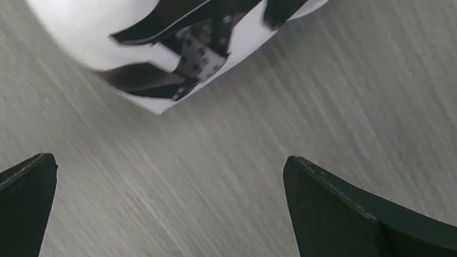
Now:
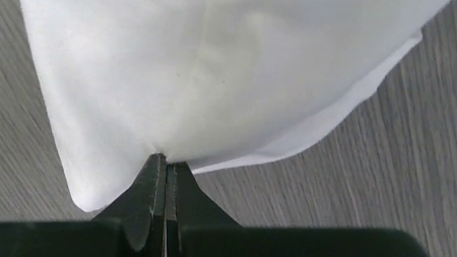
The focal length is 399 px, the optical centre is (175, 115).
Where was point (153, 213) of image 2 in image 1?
on the gripper
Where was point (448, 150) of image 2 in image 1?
[340, 94]
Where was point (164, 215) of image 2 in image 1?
on the gripper
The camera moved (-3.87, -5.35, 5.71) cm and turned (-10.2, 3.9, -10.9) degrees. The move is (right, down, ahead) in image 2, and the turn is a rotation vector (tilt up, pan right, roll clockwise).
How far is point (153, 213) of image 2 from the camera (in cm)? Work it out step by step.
In image 1: it moves with the camera, so can't triangulate
Depth by eye: about 8.8 cm
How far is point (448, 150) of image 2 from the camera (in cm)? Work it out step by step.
In image 1: (340, 94)
Lens distortion: small
Without the rotation = (340, 94) rotated by (10.2, -3.9, 10.9) degrees = (319, 52)
Parallax in x = 319 - 448 = -129 px
Pixels from centre = 319 - 175 = 144 px
Depth = (focal length * move right - pixels from centre * move ahead) / parallax = (399 * (-3.87) - 144 * 5.71) / (-129) = (-1544.13 - 822.24) / (-129) = -2366.37 / (-129) = 18.3 cm
